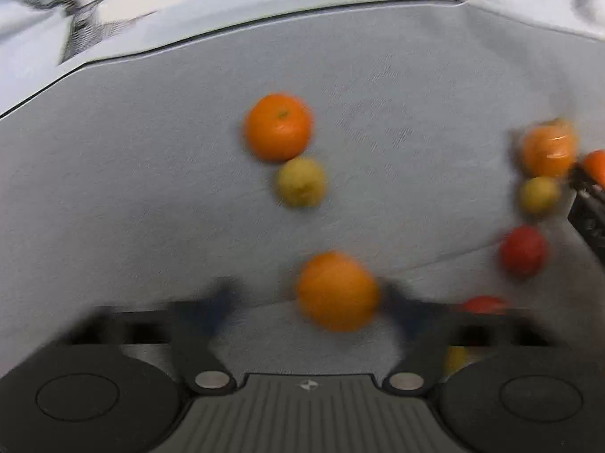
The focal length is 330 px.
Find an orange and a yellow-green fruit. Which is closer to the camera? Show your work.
Orange: at (338, 291), depth ≈ 13.1 cm
Yellow-green fruit: at (301, 181), depth ≈ 16.0 cm
Depths: 13.1 < 16.0
Answer: orange
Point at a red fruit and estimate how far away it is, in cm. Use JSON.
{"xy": [523, 251], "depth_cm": 15.3}
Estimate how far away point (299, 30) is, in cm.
21.4
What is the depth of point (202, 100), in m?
0.194
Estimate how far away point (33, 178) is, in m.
0.175
